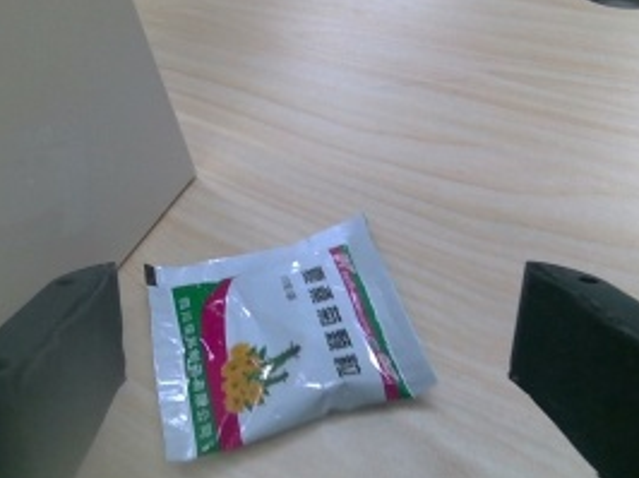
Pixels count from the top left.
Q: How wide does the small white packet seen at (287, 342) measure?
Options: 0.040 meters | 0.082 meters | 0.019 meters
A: 0.082 meters
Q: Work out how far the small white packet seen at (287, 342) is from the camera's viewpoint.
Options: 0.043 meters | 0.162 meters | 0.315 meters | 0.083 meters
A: 0.162 meters
